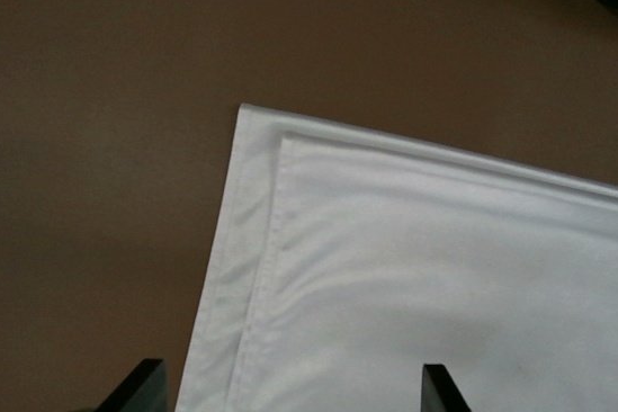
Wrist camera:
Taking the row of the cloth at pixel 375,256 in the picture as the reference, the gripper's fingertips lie below it.
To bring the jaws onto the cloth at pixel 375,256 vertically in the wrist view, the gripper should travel 1cm up.
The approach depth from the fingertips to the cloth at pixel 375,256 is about 21cm.
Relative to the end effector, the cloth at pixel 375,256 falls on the right.
